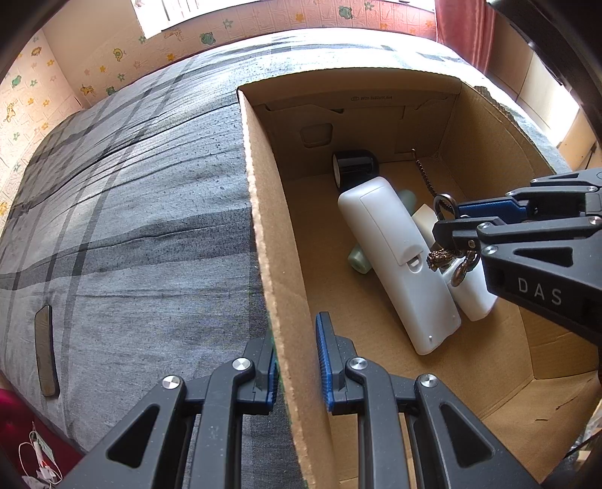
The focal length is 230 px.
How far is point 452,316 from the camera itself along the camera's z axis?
13.8 cm

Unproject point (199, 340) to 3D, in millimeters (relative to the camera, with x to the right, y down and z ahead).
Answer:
(-80, 66, 171)

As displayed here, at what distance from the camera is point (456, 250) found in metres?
0.12

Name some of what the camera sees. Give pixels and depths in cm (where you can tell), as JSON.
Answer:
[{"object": "red curtain", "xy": [464, 34]}, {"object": "bedcover", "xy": [131, 225], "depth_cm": 24.0}, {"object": "bed", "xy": [131, 187], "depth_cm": 27.7}, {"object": "white remote", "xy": [398, 263], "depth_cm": 14.3}, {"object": "cardboard box", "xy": [263, 225], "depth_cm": 8.0}]

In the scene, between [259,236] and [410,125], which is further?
[410,125]

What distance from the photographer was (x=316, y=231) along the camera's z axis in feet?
0.66

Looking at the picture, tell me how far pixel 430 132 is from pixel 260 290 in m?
0.24

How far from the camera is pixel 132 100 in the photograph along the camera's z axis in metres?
0.46

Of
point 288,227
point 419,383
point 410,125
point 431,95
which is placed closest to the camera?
point 419,383

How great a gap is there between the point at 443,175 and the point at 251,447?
0.32 meters

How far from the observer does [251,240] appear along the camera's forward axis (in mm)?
206

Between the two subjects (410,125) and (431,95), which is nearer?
(431,95)

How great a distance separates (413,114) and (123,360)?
373 millimetres

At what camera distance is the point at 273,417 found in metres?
0.14

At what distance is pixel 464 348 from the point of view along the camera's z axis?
0.14 m

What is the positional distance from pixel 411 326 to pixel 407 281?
3.3 cm

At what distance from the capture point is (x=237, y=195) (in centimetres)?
23.2

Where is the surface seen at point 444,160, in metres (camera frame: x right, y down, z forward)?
(0.177, -0.119, 0.217)
